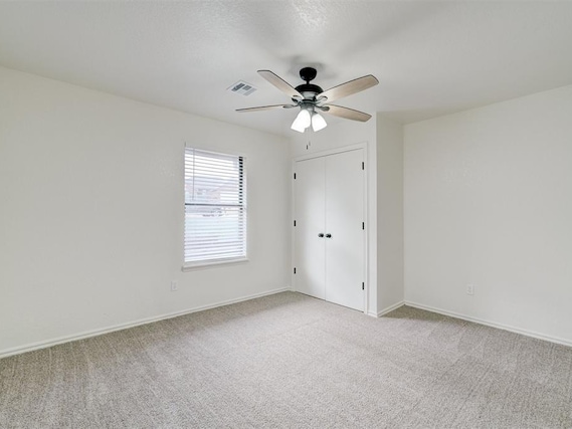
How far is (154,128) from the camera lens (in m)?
3.39

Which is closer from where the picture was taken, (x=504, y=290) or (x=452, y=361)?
(x=452, y=361)

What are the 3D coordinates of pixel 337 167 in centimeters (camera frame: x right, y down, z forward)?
(71, -65, 405)

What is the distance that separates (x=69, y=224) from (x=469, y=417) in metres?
3.59

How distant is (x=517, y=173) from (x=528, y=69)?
42.8 inches

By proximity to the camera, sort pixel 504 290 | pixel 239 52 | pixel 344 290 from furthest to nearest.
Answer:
1. pixel 344 290
2. pixel 504 290
3. pixel 239 52

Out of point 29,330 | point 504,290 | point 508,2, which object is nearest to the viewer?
point 508,2

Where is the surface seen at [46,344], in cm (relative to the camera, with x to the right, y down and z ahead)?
(-222, 120, 271)

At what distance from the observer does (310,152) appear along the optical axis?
174 inches

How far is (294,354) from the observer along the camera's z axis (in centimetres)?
263

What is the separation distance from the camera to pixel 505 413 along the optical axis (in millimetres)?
1856

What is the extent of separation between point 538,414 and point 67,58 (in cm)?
423

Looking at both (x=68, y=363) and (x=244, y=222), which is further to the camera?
(x=244, y=222)

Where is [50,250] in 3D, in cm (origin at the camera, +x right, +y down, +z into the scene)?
(-221, 34, 275)

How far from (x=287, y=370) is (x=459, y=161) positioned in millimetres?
3067

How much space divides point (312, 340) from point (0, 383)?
2471mm

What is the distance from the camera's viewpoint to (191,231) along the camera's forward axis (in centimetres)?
373

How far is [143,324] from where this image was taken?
129 inches

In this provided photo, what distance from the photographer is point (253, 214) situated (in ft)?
14.1

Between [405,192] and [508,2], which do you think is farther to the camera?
[405,192]

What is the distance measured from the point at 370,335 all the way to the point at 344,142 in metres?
2.40

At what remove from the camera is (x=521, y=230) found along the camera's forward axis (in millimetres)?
3104

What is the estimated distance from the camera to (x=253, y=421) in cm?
178
